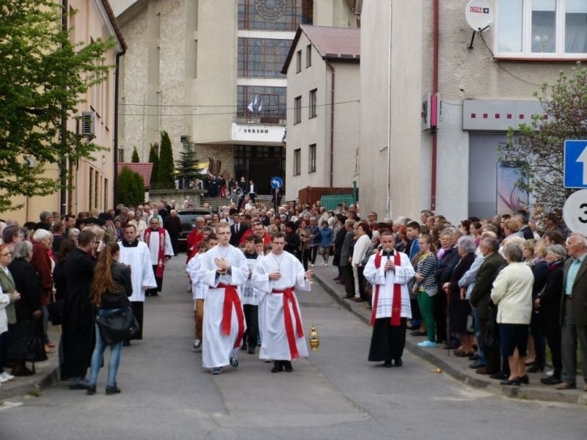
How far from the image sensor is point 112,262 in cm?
1144

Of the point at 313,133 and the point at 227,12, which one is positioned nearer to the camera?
the point at 313,133

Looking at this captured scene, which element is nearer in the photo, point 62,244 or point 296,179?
point 62,244

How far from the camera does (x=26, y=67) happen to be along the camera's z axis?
51.3 feet

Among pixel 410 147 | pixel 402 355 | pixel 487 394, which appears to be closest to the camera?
pixel 487 394

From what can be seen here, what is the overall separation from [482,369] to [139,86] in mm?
62848

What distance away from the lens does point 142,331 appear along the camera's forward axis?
1709cm

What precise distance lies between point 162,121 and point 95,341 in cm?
6006

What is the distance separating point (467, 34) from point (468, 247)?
32.7 ft

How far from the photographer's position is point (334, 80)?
156ft

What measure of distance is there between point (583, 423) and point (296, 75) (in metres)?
43.8

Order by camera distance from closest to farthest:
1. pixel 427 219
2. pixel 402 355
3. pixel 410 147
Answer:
pixel 402 355 < pixel 427 219 < pixel 410 147

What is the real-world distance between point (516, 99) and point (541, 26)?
1.76m

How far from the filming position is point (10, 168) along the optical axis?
1591cm

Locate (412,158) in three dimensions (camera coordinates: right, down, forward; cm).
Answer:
(287, -149, 2397)

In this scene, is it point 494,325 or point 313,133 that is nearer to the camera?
point 494,325

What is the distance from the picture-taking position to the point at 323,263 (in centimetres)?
3177

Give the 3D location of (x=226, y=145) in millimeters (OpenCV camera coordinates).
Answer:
(-4798, -5323, 70625)

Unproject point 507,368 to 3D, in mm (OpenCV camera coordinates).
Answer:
(2641, 1835, 12203)

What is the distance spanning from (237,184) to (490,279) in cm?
5031

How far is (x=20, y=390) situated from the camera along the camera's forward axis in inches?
440

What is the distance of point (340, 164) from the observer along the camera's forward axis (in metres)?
47.8

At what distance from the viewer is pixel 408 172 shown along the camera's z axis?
24.5 m
